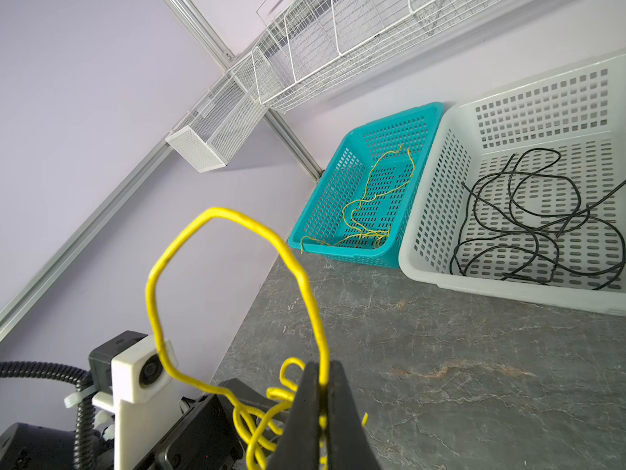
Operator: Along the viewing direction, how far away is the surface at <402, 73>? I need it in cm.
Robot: roughly 54.2 cm
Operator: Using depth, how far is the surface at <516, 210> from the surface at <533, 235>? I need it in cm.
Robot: roughly 5.7 cm
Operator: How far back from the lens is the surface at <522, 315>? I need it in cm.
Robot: roughly 33.2 cm
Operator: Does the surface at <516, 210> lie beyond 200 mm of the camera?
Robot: yep
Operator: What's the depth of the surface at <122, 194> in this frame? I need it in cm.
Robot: roughly 56.3 cm
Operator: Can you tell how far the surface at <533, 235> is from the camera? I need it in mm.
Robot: roughly 356 mm
